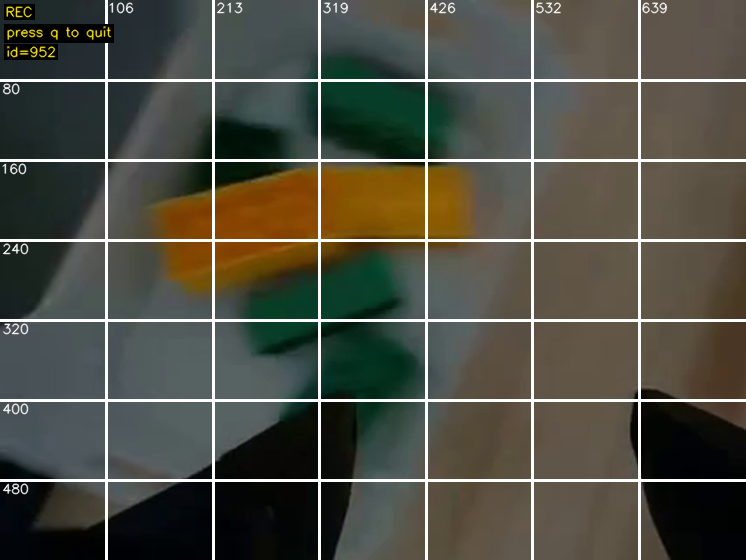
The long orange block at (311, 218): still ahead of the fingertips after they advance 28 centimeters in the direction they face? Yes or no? no
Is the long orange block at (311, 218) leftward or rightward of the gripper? left
